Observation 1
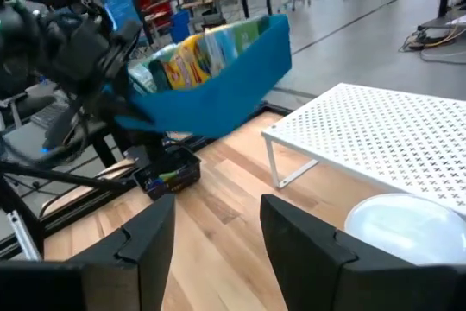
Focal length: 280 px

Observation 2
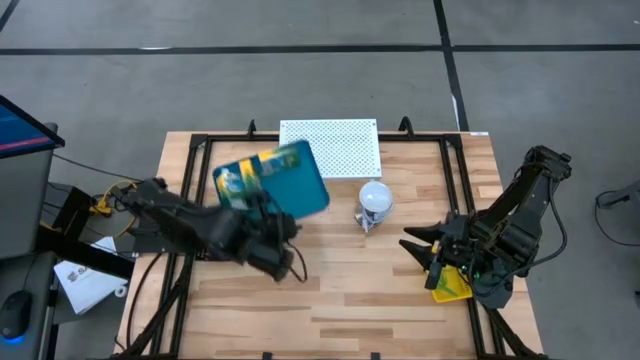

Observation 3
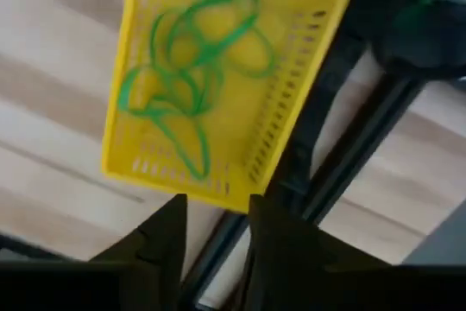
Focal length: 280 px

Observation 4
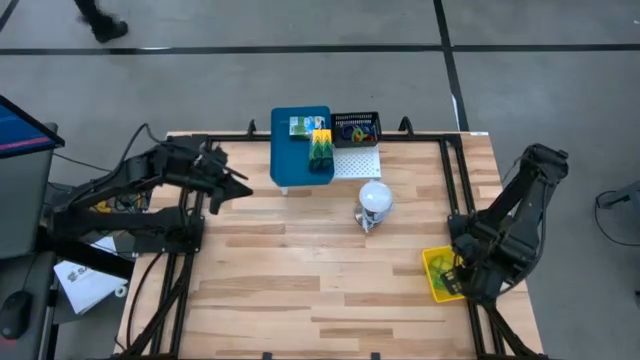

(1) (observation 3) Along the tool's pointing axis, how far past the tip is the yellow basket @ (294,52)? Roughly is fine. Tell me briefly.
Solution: Roughly 4 inches ahead of the tips.
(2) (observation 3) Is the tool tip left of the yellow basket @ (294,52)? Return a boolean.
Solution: True
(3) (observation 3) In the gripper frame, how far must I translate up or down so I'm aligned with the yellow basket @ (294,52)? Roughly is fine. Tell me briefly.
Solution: Approximately 2 inches up.
